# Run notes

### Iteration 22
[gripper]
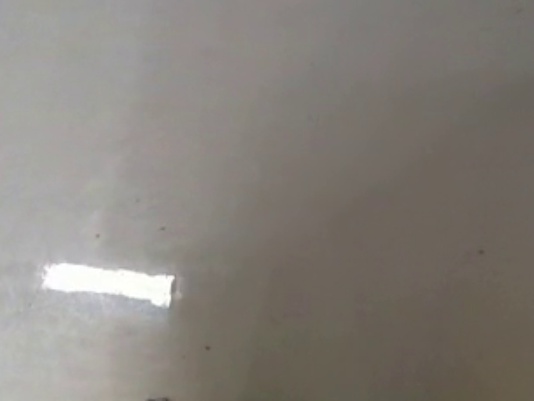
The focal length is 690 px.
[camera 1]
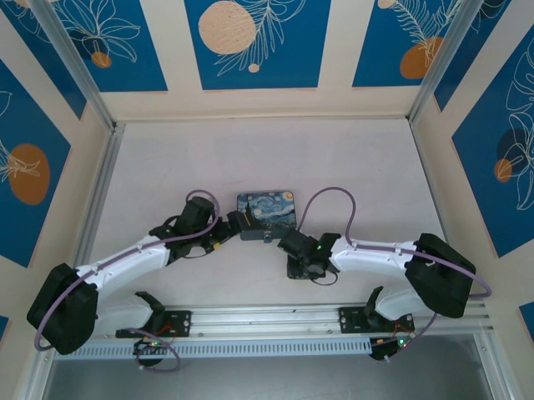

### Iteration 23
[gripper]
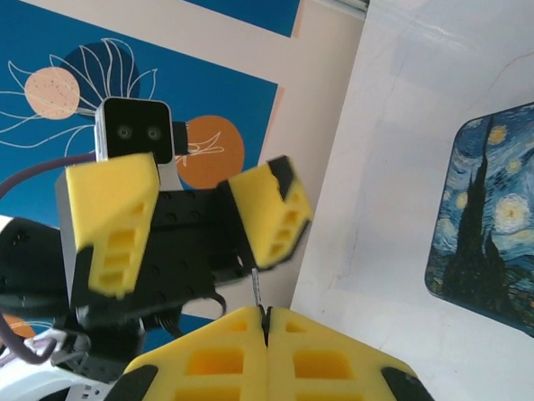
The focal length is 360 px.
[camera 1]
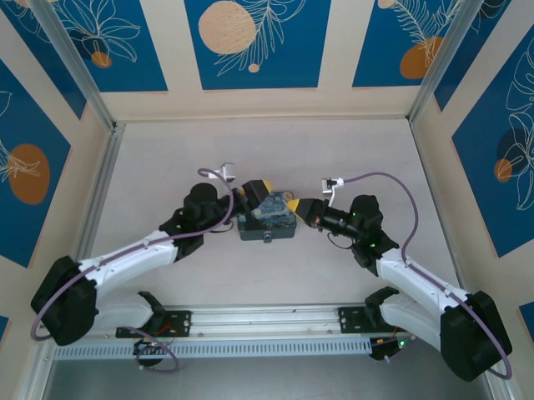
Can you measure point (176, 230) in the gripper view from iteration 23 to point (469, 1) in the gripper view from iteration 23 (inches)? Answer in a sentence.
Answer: The straight-line distance between point (176, 230) in the gripper view from iteration 23 and point (469, 1) in the gripper view from iteration 23 is 17 inches.
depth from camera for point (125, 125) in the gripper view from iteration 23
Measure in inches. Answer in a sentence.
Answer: Point (125, 125) in the gripper view from iteration 23 is at a depth of 8 inches.
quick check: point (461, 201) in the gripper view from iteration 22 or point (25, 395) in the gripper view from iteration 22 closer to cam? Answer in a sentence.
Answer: Looking at point (461, 201) in the gripper view from iteration 22 and point (25, 395) in the gripper view from iteration 22, the camera sits closer to point (461, 201) in the gripper view from iteration 22.
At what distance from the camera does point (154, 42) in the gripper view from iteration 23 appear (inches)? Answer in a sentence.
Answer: The distance between the lens and point (154, 42) in the gripper view from iteration 23 is 28 inches.
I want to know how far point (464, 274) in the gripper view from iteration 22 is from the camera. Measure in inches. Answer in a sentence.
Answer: From the look of it, point (464, 274) in the gripper view from iteration 22 is 3 inches from the camera.
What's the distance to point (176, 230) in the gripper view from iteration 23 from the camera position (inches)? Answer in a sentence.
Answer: The camera depth at point (176, 230) in the gripper view from iteration 23 is 8 inches.
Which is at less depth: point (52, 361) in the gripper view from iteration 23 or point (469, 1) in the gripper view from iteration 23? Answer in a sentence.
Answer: Looking at point (52, 361) in the gripper view from iteration 23 and point (469, 1) in the gripper view from iteration 23, the camera sits closer to point (52, 361) in the gripper view from iteration 23.
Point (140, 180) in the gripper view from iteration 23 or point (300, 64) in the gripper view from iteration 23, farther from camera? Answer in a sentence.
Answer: Between point (140, 180) in the gripper view from iteration 23 and point (300, 64) in the gripper view from iteration 23, the object deeper in the scene is point (300, 64) in the gripper view from iteration 23.
